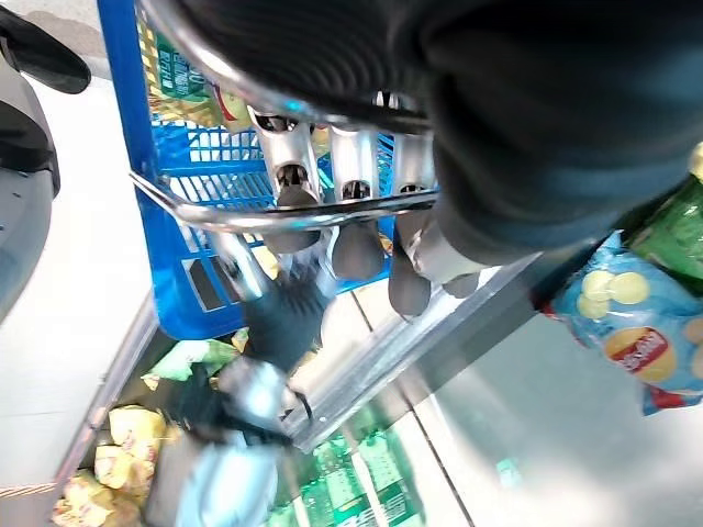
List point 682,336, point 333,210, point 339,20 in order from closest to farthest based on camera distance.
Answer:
point 339,20, point 333,210, point 682,336

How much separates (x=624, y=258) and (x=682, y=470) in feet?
0.831

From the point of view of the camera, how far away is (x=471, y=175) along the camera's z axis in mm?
63

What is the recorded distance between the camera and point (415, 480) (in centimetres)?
64.7

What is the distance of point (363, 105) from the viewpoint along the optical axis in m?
0.083

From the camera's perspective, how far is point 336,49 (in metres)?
0.064

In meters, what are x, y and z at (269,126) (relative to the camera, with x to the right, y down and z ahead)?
(-0.030, -0.052, 0.116)

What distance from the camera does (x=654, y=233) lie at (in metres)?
0.354

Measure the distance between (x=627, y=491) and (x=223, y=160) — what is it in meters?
0.632

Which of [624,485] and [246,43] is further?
[624,485]

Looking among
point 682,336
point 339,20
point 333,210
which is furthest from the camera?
point 682,336

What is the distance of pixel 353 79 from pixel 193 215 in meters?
0.060

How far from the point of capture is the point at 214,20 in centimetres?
6.2

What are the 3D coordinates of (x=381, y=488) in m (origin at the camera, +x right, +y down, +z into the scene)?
(0.044, 0.402, 0.679)

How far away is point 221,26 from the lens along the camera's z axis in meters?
0.063

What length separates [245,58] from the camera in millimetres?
68

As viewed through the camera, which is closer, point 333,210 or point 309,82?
point 309,82

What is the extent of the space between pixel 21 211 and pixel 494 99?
0.340 meters

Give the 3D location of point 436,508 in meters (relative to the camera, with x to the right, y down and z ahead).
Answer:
(0.138, 0.401, 0.615)

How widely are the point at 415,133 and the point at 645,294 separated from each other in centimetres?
39.2

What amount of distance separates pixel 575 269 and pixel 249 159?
41.5cm

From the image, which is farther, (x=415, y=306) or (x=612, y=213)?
(x=415, y=306)

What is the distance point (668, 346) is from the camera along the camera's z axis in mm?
360
